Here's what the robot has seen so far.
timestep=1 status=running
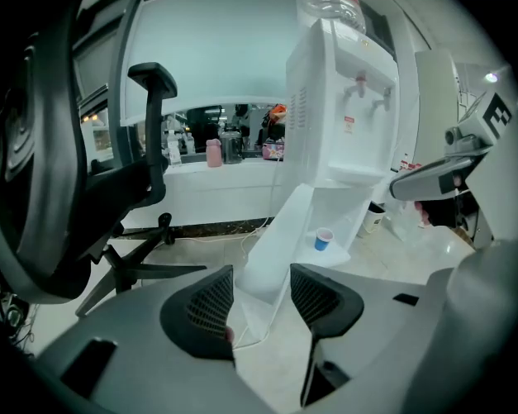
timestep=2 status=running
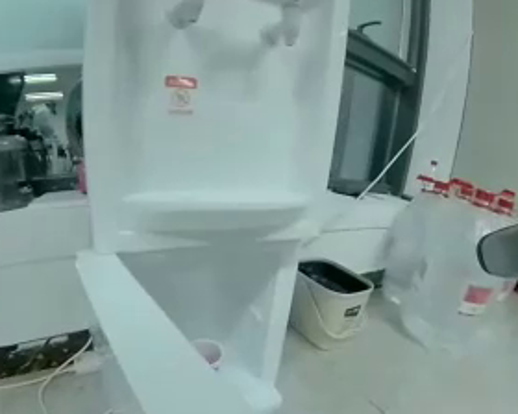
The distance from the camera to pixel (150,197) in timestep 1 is 9.8 inches.
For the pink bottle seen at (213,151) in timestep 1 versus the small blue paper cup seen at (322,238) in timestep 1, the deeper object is the pink bottle.
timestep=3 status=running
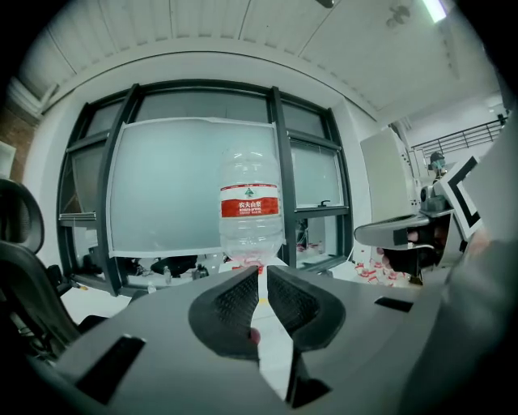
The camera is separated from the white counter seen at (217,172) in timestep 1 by 20.8 inches.
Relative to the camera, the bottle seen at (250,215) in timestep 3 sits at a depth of 14.4 inches.
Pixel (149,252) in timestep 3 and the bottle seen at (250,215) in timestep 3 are 39.6 inches apart.
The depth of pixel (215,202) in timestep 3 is 37.3 inches.
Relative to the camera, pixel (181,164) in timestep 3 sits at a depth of 34.2 inches.
